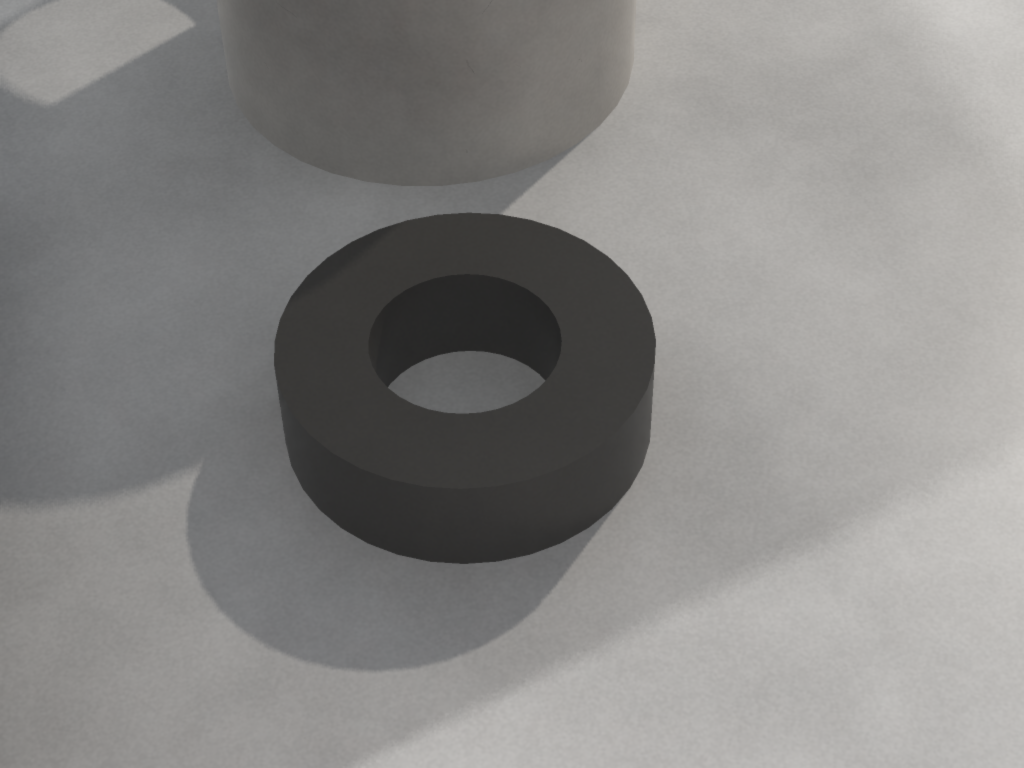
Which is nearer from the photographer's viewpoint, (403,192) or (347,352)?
(347,352)

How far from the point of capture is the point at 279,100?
0.373m

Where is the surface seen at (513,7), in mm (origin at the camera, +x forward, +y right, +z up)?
(349, 0, 68)

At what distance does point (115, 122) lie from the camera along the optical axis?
390 millimetres

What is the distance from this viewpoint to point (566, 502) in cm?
30.9

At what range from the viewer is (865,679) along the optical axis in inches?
11.70

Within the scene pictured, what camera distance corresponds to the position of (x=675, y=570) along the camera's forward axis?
312 mm

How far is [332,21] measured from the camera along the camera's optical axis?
350 millimetres

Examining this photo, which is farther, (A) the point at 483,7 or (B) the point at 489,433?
(A) the point at 483,7

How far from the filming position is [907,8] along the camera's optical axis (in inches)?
16.23

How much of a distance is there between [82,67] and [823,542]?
0.188 m

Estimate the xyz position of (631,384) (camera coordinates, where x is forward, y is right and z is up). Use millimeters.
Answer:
(314, 19, 0)

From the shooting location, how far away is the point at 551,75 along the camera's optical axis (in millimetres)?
366

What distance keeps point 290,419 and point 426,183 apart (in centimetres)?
7.8

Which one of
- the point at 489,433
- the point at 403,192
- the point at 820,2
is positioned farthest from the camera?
the point at 820,2

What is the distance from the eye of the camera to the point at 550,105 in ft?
1.216

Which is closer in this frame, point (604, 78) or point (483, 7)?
point (483, 7)

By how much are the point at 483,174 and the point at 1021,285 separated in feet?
0.339

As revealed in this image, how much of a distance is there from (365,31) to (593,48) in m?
0.047

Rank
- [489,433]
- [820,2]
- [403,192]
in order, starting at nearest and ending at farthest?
1. [489,433]
2. [403,192]
3. [820,2]

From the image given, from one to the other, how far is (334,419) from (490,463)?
27 millimetres

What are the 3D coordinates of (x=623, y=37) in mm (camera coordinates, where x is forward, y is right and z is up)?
(382, 22, 68)

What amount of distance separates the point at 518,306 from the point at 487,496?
0.147 feet
